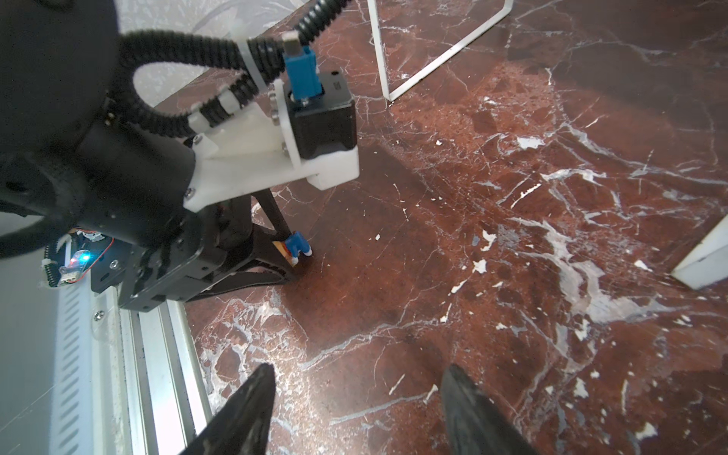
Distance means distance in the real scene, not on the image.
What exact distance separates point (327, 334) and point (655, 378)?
0.635ft

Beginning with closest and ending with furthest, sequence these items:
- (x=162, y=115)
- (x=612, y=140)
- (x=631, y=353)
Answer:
(x=162, y=115), (x=631, y=353), (x=612, y=140)

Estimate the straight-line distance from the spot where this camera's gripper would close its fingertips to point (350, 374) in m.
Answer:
0.097

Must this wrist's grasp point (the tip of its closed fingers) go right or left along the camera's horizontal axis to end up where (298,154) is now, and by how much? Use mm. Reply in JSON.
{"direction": "left", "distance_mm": 26}

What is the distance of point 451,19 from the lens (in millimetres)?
364

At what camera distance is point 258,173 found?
127mm

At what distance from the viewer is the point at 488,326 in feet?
0.563

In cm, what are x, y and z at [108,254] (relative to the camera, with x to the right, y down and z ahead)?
(-28.6, 2.7, 29.7)

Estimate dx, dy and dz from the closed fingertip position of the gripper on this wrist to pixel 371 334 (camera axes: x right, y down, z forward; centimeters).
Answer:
(1.3, 2.2, 9.5)

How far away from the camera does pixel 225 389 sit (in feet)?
0.650

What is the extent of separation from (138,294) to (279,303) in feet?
0.349

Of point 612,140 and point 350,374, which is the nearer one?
point 350,374

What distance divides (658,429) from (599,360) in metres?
0.033

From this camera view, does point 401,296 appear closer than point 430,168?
Yes

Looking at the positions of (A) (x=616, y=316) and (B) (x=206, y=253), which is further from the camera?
(A) (x=616, y=316)

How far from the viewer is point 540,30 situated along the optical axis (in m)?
0.300

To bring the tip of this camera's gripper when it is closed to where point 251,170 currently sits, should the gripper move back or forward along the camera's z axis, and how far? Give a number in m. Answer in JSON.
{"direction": "forward", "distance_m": 0.033}

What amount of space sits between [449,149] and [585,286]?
0.149 metres

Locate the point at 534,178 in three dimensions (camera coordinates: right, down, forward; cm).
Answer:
(15.0, -3.9, 21.4)

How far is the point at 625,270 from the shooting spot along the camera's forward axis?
16.6 cm

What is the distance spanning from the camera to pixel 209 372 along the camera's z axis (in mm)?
208

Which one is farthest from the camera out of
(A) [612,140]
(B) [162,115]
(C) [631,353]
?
(A) [612,140]

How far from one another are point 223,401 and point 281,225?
0.132m

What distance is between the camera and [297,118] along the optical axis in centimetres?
11.4

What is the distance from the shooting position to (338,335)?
19.5 cm

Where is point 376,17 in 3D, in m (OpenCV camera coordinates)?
(0.020, -0.185, 0.238)

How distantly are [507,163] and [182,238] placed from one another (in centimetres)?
24.9
